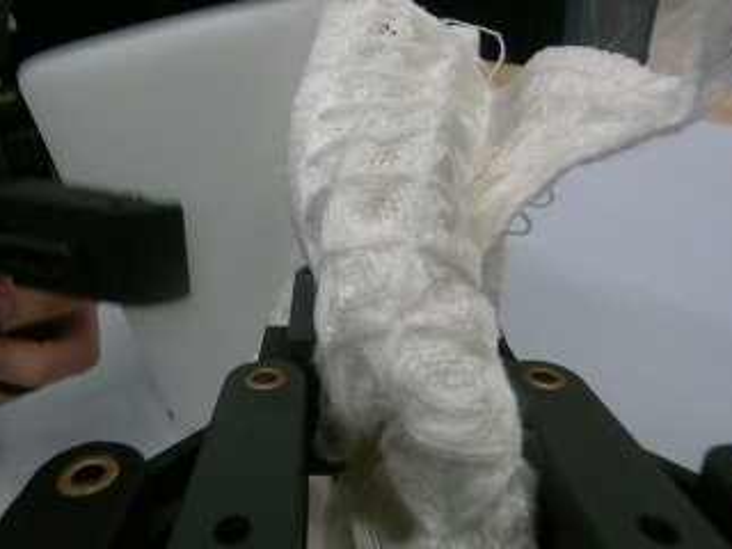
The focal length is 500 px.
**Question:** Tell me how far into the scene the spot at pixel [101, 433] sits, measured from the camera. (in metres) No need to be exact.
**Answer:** 0.24 metres

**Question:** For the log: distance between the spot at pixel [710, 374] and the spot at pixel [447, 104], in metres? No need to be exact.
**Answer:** 0.20 metres

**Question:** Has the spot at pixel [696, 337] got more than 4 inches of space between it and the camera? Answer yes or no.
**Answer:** yes

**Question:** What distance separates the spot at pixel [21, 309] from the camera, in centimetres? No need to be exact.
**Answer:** 16 centimetres

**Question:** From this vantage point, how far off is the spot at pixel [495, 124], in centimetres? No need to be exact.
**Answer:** 10 centimetres

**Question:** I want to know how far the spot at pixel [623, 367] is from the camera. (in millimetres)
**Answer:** 223 millimetres

